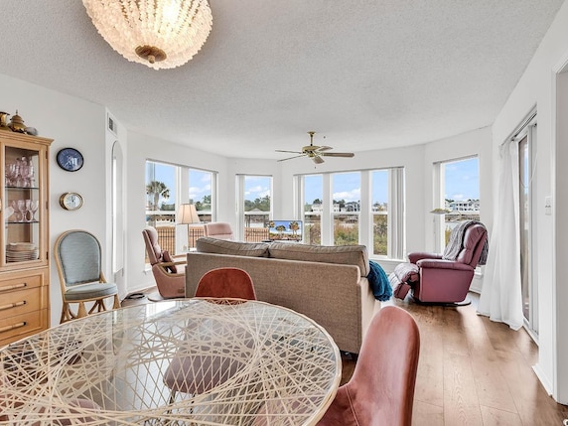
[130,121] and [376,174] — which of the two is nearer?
[130,121]

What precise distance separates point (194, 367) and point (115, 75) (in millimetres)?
2507

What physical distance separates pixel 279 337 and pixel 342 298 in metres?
1.29

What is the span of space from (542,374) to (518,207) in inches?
68.8

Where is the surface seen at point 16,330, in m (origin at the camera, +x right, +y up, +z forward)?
(-2.11, -0.92, 2.22)

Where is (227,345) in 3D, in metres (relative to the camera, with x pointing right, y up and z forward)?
(-0.25, -0.58, 1.26)

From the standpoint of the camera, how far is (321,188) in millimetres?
6569

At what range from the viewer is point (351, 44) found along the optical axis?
2.07 m

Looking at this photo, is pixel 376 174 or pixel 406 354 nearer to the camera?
pixel 406 354

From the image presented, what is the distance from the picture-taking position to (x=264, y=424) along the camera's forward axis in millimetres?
792

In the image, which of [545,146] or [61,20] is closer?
[61,20]

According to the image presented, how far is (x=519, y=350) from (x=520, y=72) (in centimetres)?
240

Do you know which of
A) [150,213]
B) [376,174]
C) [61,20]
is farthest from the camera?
[376,174]

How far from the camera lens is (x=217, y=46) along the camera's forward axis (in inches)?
80.9

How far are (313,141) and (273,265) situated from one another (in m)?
2.92

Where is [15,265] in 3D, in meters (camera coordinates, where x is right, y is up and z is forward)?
(-2.13, -0.42, 2.23)

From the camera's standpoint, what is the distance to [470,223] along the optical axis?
3897 millimetres

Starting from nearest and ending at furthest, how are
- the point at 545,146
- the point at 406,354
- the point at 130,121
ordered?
the point at 406,354, the point at 545,146, the point at 130,121

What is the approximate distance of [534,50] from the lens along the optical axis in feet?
7.28

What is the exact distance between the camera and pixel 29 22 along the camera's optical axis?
1.77 metres

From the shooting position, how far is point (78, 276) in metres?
2.90

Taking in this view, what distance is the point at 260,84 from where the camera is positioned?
272 centimetres

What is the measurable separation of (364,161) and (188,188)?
3.55 meters
